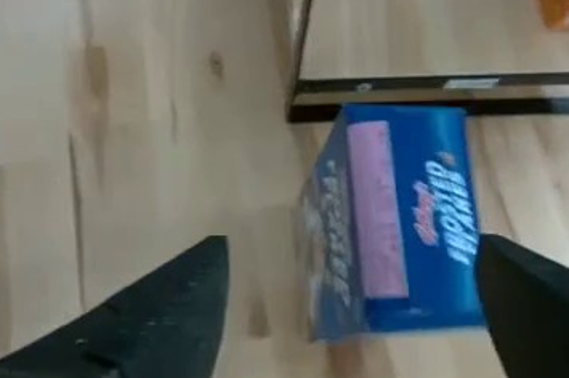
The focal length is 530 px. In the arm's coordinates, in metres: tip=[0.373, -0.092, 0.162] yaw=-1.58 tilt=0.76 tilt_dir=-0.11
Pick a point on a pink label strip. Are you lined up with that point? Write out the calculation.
Pink label strip: at (377, 217)
Where the gripper would land if lowered straight down: (319, 322)
Offset right in the image ≈ 0.012 m
Offset up in the image ≈ 0.024 m
Image right, in the arm's axes = (cos(yaw), sin(yaw)) = (cos(-1.58), sin(-1.58)) = (-0.009, -1.000)
Image up, in the arm's axes = (-sin(yaw), cos(yaw)) = (1.000, -0.009)
Move = offset right · image right + offset up · image up = 0.012 · (-0.009, -1.000) + 0.024 · (1.000, -0.009) = (0.024, -0.012) m
New position = tip + move = (0.373, -0.092) + (0.024, -0.012) = (0.397, -0.104) m
Length of the move = √(0.024² + (-0.012)²) = 0.027 m
Lined up (within 0.02 m)? 0.027 ≥ 0.02, so no
